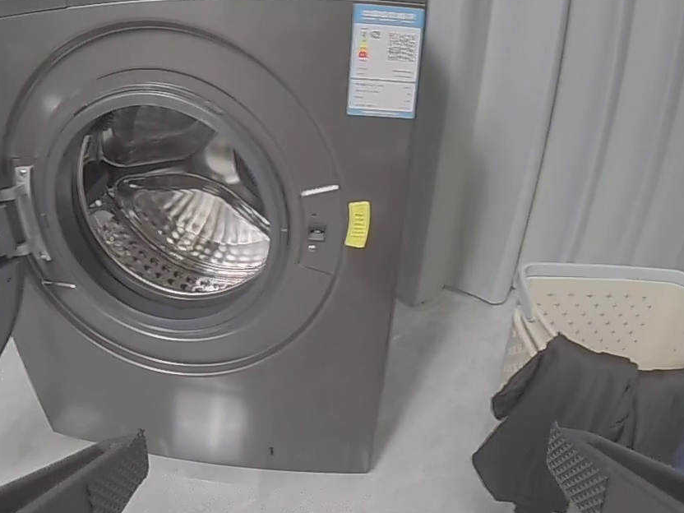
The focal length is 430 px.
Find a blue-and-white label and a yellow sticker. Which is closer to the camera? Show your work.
Blue-and-white label: at (385, 34), depth ≈ 40.0 cm
Yellow sticker: at (358, 226), depth ≈ 48.4 cm
Comparison: 40.0 < 48.4
Closer: blue-and-white label
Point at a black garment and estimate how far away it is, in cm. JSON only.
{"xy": [578, 389], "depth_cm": 46.6}
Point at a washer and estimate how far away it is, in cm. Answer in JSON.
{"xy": [177, 126], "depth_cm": 74.2}
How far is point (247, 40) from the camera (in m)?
0.406
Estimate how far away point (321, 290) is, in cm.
52.7
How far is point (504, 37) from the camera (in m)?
0.959
